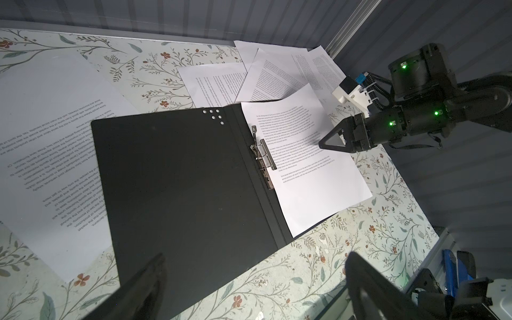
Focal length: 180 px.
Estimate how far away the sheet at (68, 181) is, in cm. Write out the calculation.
Actual span ≈ 34.6 cm
Edge pixels: (68, 55), (68, 280)
Span in the image = 280 - 55 = 225 px
Distance = focal length · actual span / span in the image = 180 · 34.6 / 225 = 27.7 cm
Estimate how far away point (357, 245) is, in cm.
41.7
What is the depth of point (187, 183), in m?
0.32
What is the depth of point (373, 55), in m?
0.65
